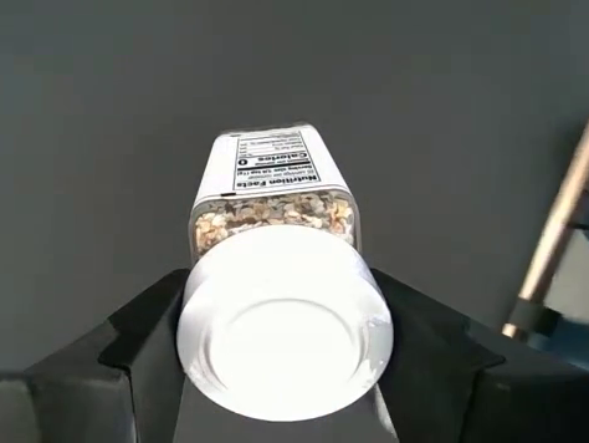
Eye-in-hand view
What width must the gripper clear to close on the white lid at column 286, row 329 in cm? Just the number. 4.2
